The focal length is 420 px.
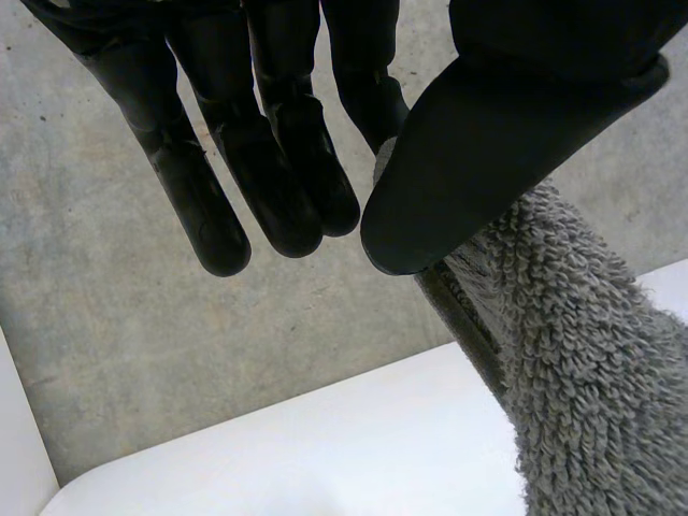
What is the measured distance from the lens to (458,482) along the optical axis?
34.8 cm

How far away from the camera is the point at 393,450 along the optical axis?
42.0 cm

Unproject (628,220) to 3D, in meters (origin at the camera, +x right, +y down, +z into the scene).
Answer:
(0.505, -0.073, 0.745)

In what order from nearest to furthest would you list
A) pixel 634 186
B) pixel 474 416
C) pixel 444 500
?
pixel 444 500
pixel 474 416
pixel 634 186

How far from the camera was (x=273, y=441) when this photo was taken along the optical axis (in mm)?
510

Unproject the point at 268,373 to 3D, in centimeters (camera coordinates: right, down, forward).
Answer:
(-11.4, 16.7, 62.8)

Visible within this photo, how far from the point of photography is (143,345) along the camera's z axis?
59.1cm

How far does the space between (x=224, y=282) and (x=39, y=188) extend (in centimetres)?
26.9

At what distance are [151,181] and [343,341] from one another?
1.184 feet

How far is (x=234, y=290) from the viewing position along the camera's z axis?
0.613 metres

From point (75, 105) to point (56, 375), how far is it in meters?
0.366

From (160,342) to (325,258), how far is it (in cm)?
26.3

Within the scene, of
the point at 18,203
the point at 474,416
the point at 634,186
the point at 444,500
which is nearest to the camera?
the point at 444,500

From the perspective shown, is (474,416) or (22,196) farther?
(22,196)

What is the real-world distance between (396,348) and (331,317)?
0.116 meters

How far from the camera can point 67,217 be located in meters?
0.563

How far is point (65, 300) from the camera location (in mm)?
568

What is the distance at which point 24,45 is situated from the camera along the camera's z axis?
543 millimetres

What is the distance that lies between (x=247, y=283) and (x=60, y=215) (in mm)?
263

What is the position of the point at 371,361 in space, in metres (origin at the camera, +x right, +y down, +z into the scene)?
(0.041, 0.156, 0.659)

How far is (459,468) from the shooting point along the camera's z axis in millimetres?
366

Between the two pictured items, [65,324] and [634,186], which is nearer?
[65,324]
